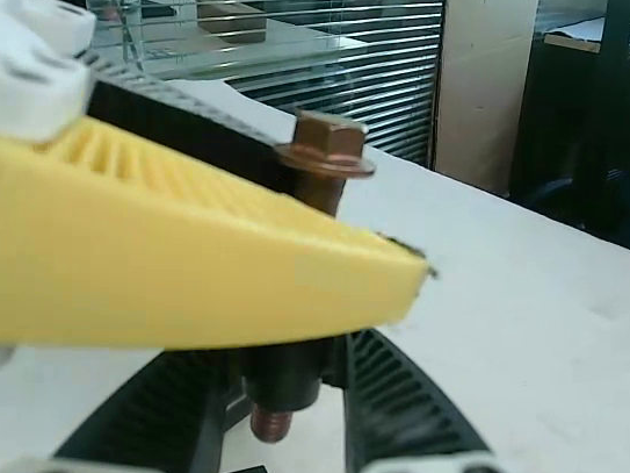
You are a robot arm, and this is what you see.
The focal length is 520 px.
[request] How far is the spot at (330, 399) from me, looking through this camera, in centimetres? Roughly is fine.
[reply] 29 centimetres
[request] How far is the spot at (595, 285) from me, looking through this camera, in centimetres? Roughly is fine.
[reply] 41 centimetres
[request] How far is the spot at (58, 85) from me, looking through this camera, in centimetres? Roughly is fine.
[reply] 6 centimetres
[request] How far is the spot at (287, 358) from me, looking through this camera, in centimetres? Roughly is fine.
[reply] 12 centimetres
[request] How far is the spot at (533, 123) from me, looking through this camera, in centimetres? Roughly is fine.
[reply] 189 centimetres
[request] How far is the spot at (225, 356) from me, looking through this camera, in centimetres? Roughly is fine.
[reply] 11 centimetres
